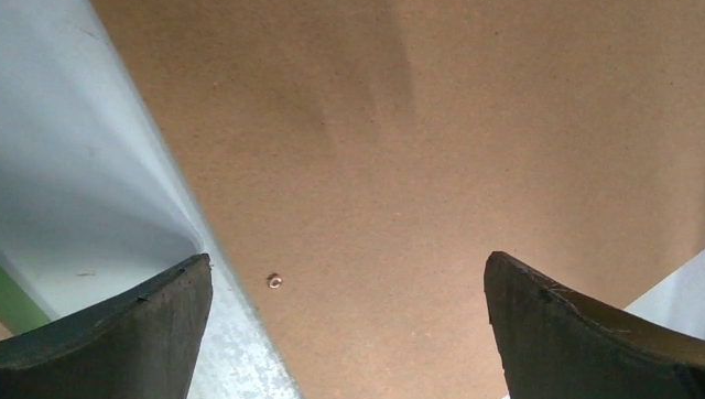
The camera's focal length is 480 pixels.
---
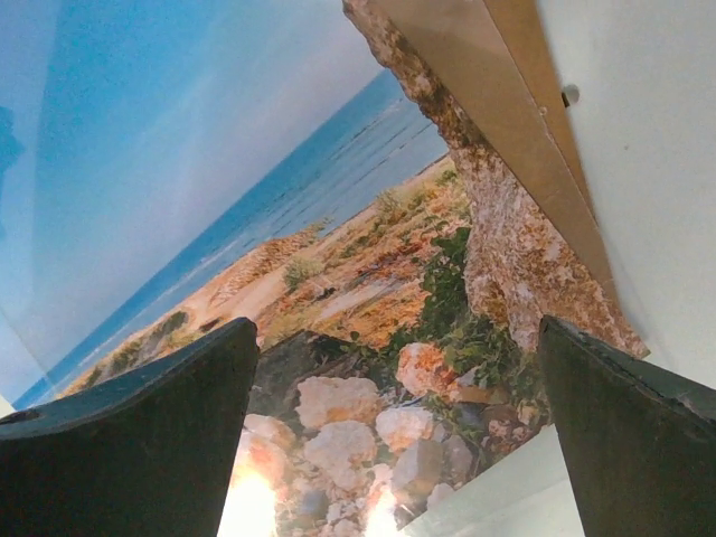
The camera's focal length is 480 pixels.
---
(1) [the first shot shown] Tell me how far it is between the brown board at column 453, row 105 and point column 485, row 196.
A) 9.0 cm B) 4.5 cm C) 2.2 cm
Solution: B) 4.5 cm
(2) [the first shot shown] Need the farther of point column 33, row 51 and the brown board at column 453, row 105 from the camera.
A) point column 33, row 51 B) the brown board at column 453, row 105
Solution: B) the brown board at column 453, row 105
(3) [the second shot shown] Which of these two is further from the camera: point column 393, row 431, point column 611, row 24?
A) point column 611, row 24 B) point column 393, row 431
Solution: B) point column 393, row 431
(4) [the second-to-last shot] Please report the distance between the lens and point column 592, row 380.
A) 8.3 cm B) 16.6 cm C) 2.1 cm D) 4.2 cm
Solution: A) 8.3 cm
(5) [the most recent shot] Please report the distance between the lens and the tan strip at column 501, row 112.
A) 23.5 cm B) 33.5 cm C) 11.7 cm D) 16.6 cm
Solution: A) 23.5 cm
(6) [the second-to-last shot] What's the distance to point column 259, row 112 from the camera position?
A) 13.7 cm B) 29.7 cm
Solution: A) 13.7 cm
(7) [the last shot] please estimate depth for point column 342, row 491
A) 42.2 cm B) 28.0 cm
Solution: B) 28.0 cm
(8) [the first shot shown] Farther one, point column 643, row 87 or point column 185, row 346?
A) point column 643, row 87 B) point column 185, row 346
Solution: A) point column 643, row 87
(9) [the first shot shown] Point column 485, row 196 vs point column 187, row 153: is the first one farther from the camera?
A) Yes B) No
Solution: A) Yes
